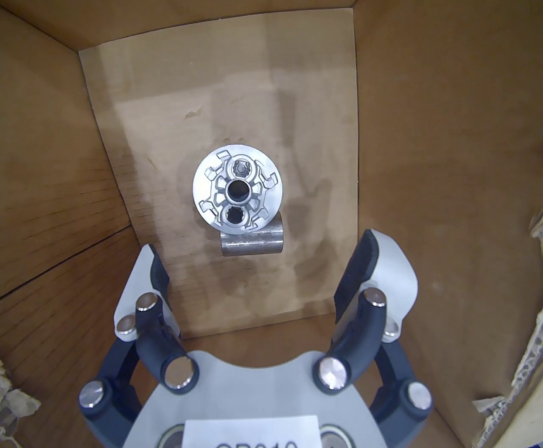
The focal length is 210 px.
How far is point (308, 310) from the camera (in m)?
0.23
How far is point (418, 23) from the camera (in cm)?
9.7
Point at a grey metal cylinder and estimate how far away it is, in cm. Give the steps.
Location: (266, 240)
Endpoints: (220, 237), (283, 232)
Size in the image = √((283 - 220)² + (237 - 232)²) = 63 px
Physical size ≈ 4.9 cm
Distance from the camera = focal length × physical size / size in the image = 210 × 4.9 / 63 = 16.3 cm
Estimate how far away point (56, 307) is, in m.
0.10
